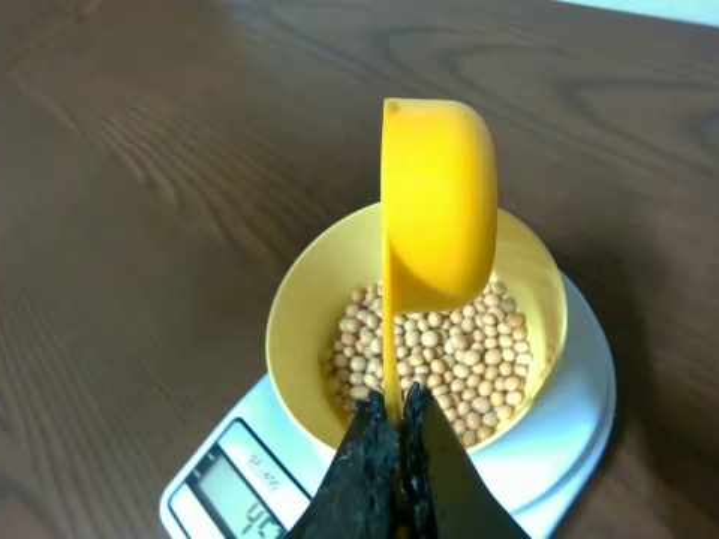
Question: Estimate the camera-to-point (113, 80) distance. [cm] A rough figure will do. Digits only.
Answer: 58

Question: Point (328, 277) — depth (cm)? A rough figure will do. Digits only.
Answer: 23

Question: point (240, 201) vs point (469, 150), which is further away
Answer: point (240, 201)

